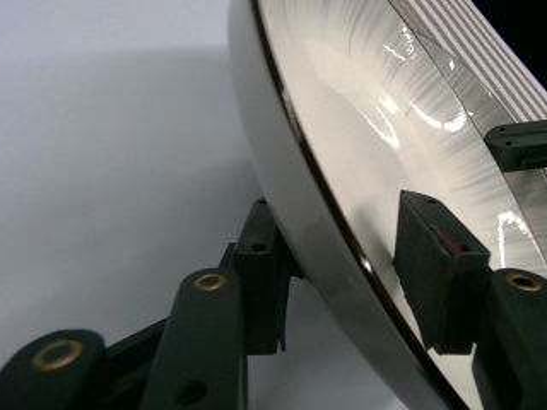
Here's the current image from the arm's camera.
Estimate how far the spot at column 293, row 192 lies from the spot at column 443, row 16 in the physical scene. The distance is about 38 cm.
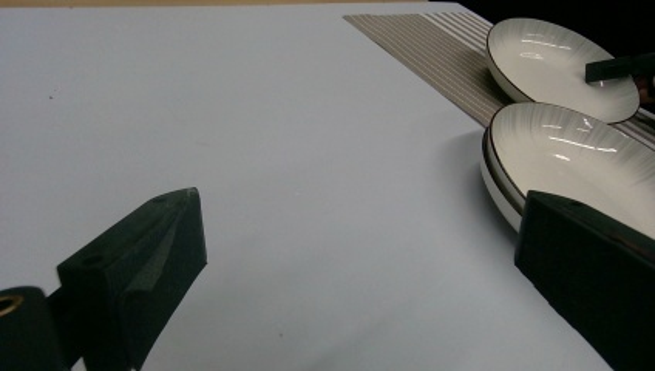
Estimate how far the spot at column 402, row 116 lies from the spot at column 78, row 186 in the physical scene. The distance is about 25 cm.
